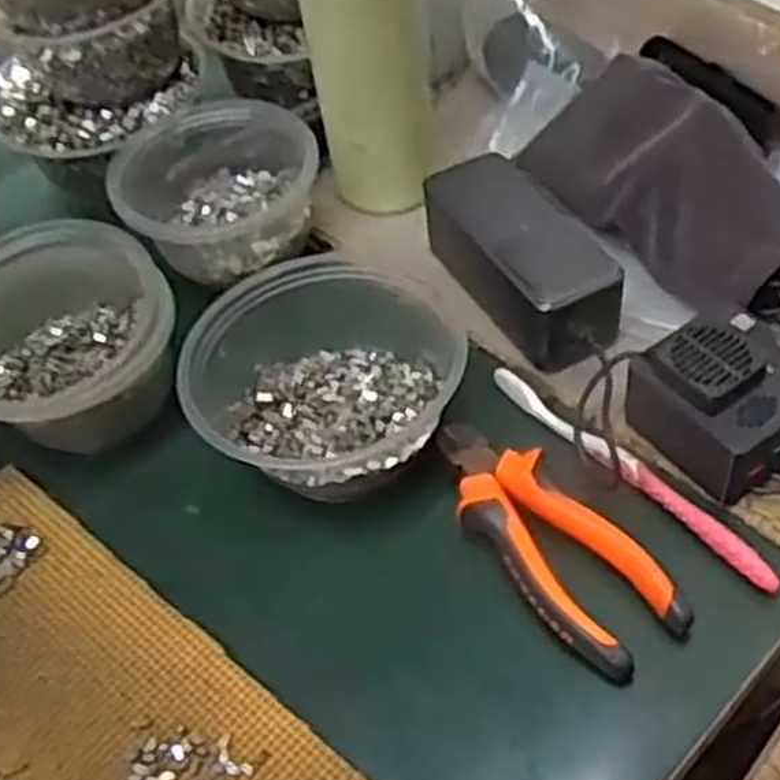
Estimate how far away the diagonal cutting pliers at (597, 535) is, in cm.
46.5
